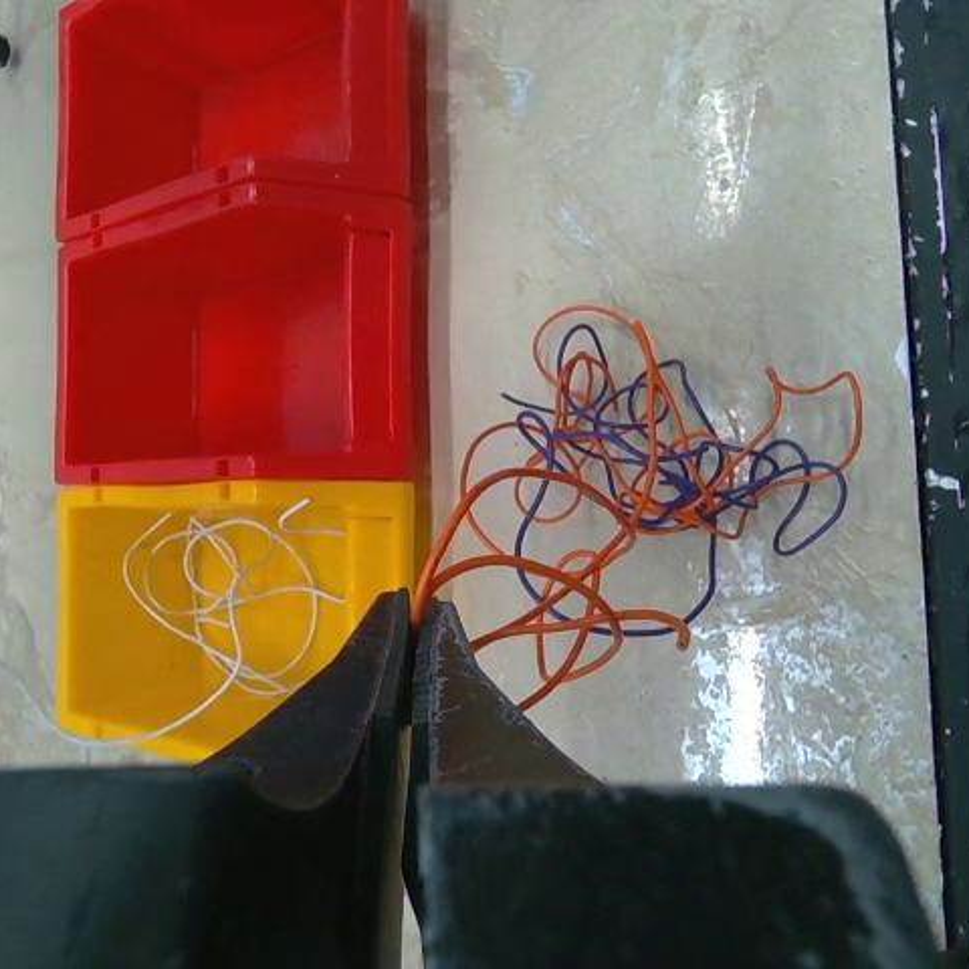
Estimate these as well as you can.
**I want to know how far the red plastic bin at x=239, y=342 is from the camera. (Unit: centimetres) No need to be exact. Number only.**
43

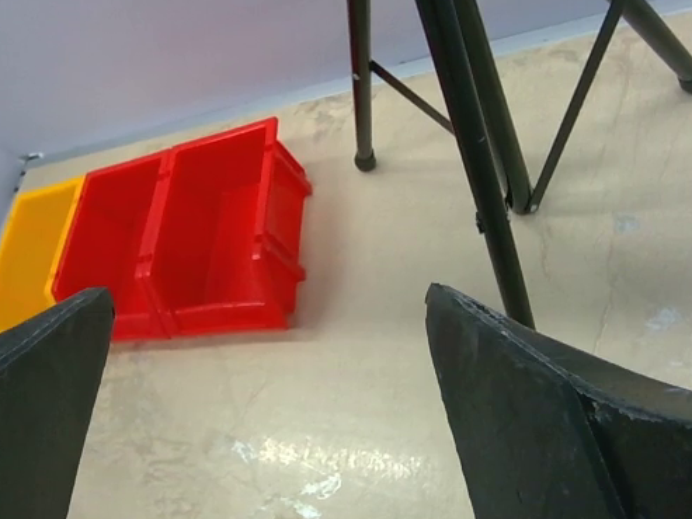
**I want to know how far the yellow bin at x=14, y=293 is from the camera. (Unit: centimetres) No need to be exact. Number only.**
63

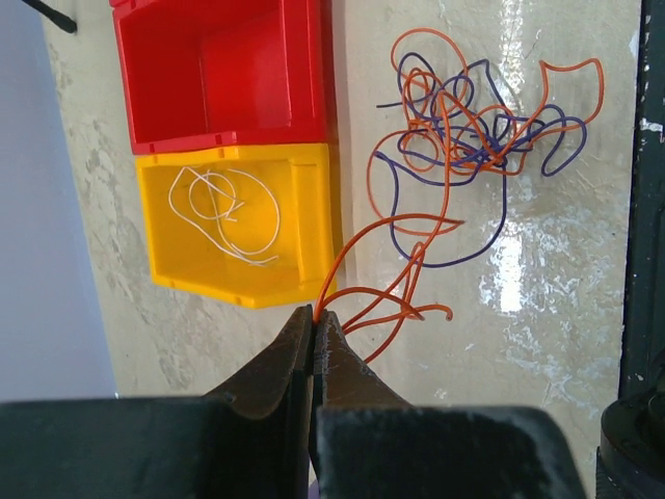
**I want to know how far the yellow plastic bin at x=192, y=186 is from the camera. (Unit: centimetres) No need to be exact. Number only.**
40

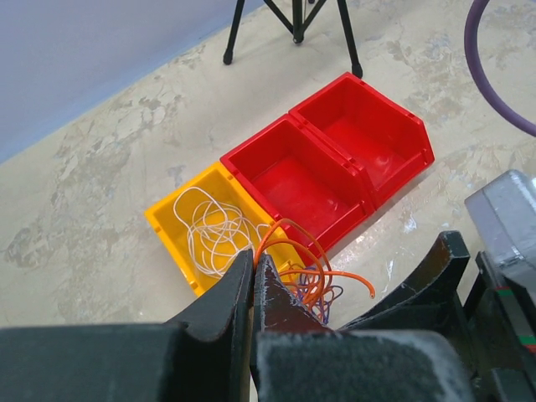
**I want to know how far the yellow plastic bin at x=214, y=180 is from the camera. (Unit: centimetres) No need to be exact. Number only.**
44

